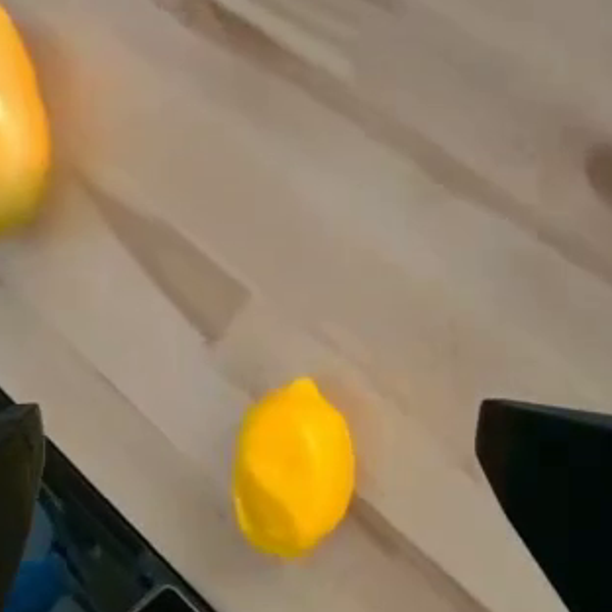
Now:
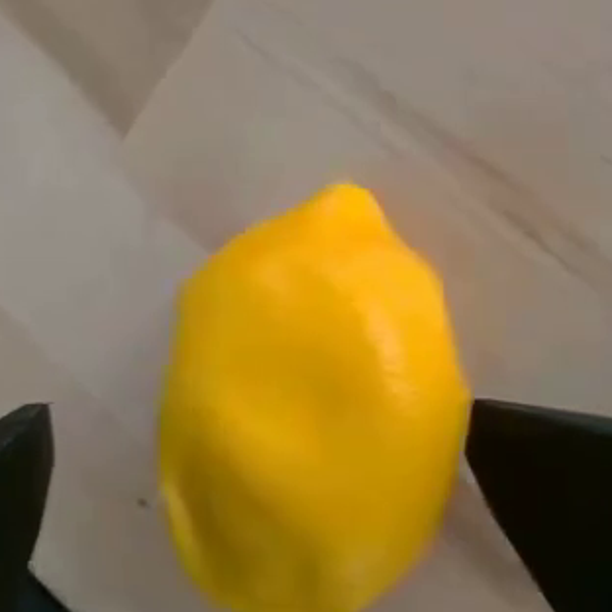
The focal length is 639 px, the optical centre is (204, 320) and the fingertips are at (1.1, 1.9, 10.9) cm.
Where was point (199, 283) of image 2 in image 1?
[250, 415]
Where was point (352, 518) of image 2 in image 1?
[309, 506]
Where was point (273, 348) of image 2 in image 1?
[278, 444]
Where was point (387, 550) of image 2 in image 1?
[324, 518]
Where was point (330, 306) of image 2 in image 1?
[293, 428]
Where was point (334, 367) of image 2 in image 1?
[301, 451]
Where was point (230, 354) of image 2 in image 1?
[261, 446]
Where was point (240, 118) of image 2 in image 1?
[264, 343]
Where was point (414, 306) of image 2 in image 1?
[326, 429]
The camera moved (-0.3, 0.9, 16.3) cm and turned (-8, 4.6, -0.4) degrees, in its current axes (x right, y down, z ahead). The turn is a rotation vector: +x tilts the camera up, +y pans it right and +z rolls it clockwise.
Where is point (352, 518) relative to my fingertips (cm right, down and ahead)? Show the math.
Match in image 1: (309, 506)
Lens distortion: small
Without the rotation = (309, 506) rotated by (8, -4.6, 0.4) degrees = (254, 412)
Shift in y = 412 - 518 = -106 px
Pixels from centre = 412 - 320 = 92 px
Depth = (focal length · move down - pixels from centre · move ahead) / shift = (639 · 0.9 - 92 · 16.3) / (-106) = (575.1 - 1499.6) / (-106) = -924.5 / (-106) = 8.7 cm
Right of the camera = (x - centre x) · depth / focal length = (352 - 204) · 8.7 / 639 = 2.0 cm
Down from the camera = (y - centre y) · depth / focal length = (518 - 320) · 8.7 / 639 = 2.7 cm
Offset = (right, down, depth) - fingertips = (2.0, 2.7, 8.7) - (1.1, 1.9, 10.9) = (0.9, 0.8, -2.2) cm
Would the fingertips close on that exact spot? yes
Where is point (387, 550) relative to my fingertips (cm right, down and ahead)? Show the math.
Match in image 1: (324, 518)
Lens distortion: small
Without the rotation = (324, 518) rotated by (8, -4.6, 0.4) degrees = (267, 423)
Shift in y = 423 - 550 = -127 px
Pixels from centre = 423 - 320 = 103 px
Depth = (focal length · move down - pixels from centre · move ahead) / shift = (639 · 0.9 - 103 · 16.3) / (-127) = (575.1 - 1678.9) / (-127) = -1103.8 / (-127) = 8.7 cm
Right of the camera = (x - centre x) · depth / focal length = (387 - 204) · 8.7 / 639 = 2.5 cm
Down from the camera = (y - centre y) · depth / focal length = (550 - 320) · 8.7 / 639 = 3.1 cm
Offset = (right, down, depth) - fingertips = (2.5, 3.1, 8.7) - (1.1, 1.9, 10.9) = (1.4, 1.2, -2.2) cm
Would the fingertips close on that exact spot? maybe
